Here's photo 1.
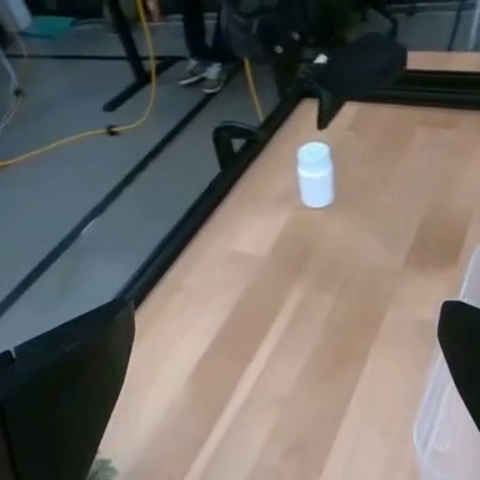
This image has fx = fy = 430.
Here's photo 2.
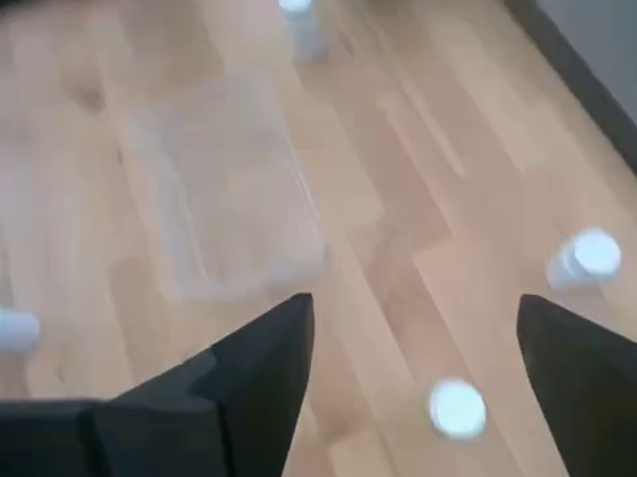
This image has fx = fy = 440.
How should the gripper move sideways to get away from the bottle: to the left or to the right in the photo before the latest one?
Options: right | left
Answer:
left
